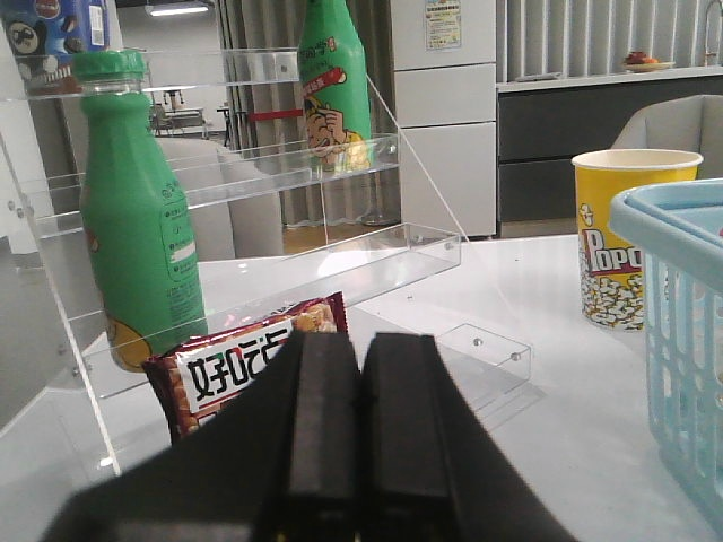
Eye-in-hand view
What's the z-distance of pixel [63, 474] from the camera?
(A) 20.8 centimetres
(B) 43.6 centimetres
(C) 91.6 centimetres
B
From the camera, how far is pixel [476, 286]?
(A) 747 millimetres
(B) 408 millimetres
A
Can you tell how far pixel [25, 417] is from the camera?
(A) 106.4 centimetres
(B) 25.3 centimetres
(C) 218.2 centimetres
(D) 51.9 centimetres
D
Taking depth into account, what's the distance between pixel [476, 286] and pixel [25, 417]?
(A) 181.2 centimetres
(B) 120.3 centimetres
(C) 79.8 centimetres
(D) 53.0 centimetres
D
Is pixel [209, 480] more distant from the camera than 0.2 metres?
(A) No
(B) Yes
A
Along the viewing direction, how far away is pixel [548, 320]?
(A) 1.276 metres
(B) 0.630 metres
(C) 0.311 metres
B
